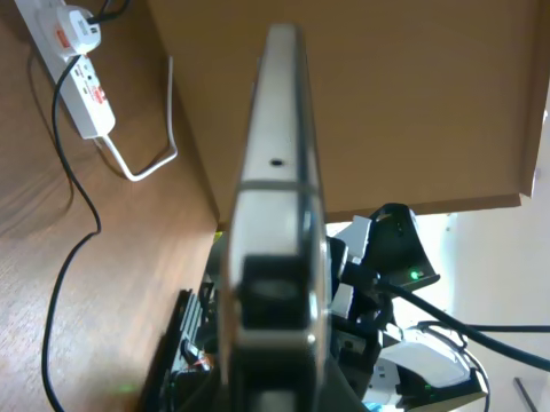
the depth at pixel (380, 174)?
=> 90.6 cm
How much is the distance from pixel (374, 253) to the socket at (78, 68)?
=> 42.0 cm
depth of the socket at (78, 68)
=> 46.3 cm
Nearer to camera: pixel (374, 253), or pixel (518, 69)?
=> pixel (374, 253)
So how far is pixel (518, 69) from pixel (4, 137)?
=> 86.9 cm
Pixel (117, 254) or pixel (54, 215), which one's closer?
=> pixel (54, 215)
